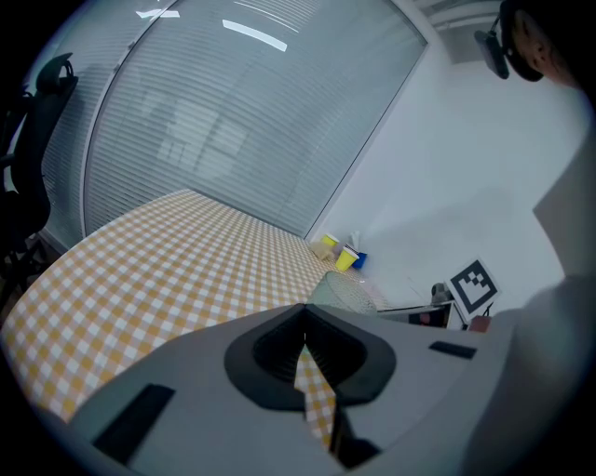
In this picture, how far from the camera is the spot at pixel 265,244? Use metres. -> about 0.37 metres
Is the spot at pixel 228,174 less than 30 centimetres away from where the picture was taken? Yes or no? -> no
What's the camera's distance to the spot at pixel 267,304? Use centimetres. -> about 20 centimetres
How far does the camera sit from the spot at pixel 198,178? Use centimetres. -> about 42 centimetres
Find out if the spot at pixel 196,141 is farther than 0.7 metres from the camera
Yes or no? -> no
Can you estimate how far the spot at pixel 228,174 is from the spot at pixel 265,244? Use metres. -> about 0.30 metres
